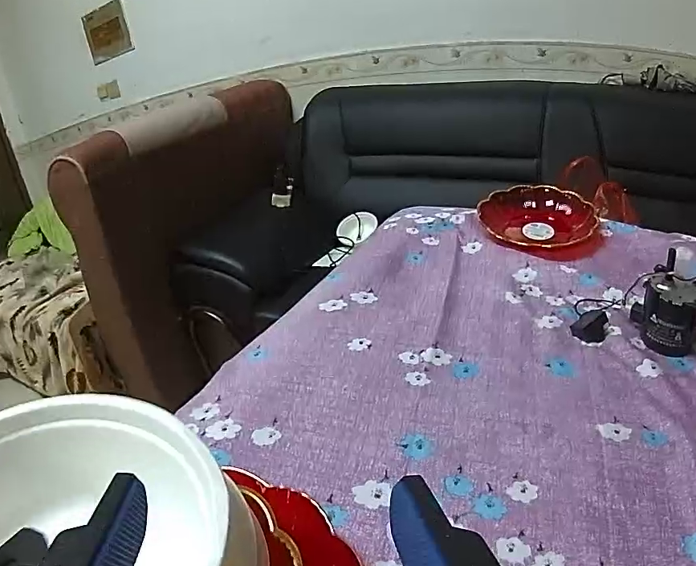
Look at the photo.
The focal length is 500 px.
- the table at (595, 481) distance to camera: 28 cm.
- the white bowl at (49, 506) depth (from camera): 18 cm.
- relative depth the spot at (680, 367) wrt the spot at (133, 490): 26 cm.
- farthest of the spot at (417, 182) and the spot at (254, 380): The spot at (417, 182).
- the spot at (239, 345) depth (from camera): 142 cm.
